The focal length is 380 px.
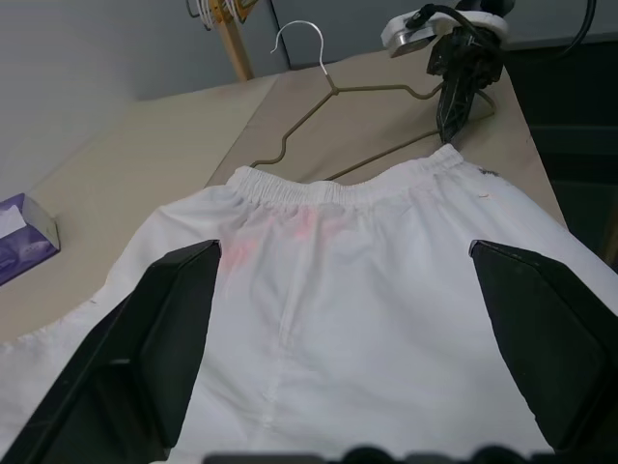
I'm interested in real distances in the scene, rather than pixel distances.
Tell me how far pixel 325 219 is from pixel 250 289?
9.4 cm

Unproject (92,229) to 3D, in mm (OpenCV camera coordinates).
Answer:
(-278, -5, 482)

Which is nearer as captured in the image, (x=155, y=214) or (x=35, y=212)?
(x=155, y=214)

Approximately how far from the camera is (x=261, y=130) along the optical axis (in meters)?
0.564

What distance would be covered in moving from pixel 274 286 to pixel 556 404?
0.776ft

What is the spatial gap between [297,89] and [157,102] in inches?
14.05

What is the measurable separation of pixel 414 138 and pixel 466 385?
0.289m

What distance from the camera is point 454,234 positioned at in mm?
289

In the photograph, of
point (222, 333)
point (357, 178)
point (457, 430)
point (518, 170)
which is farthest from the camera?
point (357, 178)

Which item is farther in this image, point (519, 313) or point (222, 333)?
point (222, 333)

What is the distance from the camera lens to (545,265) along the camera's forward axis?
0.257 ft

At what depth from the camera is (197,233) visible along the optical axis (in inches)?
13.81

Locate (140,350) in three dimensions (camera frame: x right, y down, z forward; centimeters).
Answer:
(-2.7, 1.9, 6.1)

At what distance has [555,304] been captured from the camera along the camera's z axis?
7.0cm

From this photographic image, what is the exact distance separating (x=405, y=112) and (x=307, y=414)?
15.22 inches

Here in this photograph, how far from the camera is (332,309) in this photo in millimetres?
271

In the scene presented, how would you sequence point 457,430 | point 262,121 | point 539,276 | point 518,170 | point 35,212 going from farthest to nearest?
point 262,121
point 35,212
point 518,170
point 457,430
point 539,276

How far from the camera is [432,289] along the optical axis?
26.3 cm

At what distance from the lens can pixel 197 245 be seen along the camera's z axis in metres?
0.097

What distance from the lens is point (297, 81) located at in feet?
2.246

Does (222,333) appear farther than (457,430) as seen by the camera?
Yes

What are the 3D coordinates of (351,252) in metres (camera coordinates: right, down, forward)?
(0.035, 0.015, 0.304)

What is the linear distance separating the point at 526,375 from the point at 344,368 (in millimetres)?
168
